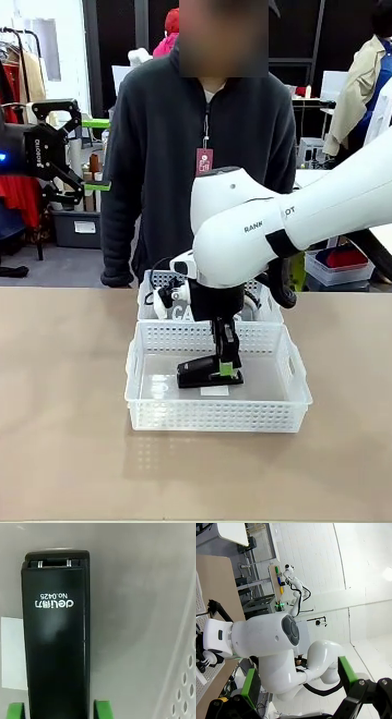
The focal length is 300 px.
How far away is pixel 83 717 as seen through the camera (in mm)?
131

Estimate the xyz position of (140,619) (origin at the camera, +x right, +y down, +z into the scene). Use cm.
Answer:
(2.4, -0.1, 17.0)

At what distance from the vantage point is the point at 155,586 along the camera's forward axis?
16.3 cm

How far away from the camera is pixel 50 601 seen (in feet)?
0.407

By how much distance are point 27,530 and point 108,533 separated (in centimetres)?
4.1

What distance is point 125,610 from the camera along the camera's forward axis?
167 millimetres

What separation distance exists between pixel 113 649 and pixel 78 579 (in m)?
0.065

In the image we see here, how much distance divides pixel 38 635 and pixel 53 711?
35mm

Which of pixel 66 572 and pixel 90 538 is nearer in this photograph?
pixel 66 572

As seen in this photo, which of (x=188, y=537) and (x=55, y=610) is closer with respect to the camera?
(x=55, y=610)

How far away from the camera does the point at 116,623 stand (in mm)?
170

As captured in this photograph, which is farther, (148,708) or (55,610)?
(148,708)

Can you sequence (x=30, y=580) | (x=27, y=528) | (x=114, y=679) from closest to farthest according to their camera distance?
1. (x=30, y=580)
2. (x=27, y=528)
3. (x=114, y=679)

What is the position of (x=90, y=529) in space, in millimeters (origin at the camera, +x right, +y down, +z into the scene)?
(-3, -47, 149)

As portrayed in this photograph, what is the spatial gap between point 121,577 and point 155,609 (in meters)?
0.028

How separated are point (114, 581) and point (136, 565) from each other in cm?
1.4

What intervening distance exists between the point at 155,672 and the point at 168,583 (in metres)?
0.056

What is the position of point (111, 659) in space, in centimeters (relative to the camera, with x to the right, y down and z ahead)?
(0.8, 2.3, 17.9)

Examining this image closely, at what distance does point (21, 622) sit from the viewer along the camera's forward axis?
16.6 centimetres

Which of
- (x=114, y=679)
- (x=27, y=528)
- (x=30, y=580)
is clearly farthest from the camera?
(x=114, y=679)

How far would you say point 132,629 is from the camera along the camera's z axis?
0.173 metres

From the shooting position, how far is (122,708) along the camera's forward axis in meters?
0.195

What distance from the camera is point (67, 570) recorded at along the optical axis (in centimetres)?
12.3
